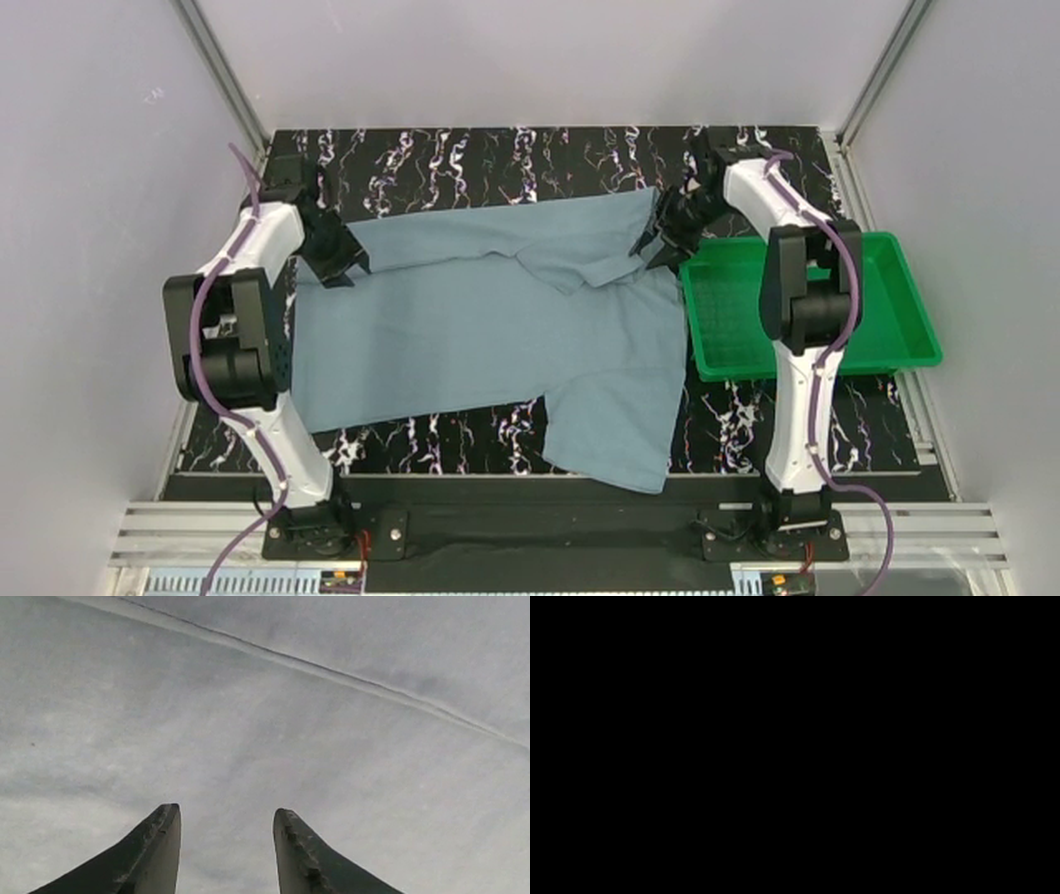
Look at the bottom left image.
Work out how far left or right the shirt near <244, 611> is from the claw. Right: 0.5 cm
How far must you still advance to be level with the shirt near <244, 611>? 6.5 cm
